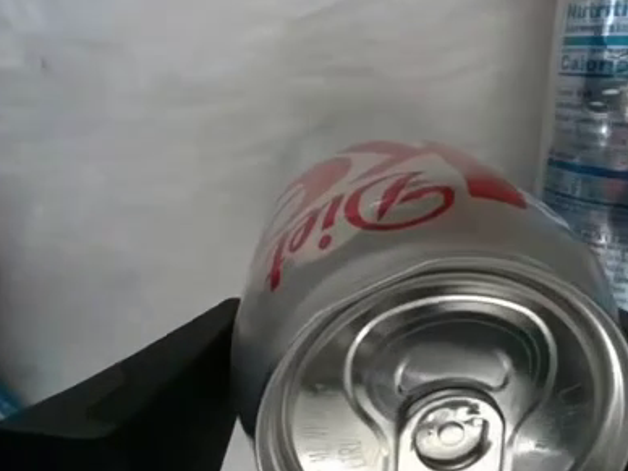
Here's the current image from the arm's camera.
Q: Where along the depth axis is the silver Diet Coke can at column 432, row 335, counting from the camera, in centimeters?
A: ~7.1 cm
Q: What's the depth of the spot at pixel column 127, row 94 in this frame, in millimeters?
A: ~176 mm
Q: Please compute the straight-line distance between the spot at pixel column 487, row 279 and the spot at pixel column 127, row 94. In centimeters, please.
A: ~14.7 cm
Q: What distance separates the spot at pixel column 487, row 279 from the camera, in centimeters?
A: ~6.7 cm
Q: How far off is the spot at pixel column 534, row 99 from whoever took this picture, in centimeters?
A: ~17.3 cm
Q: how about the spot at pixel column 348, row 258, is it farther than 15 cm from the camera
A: No
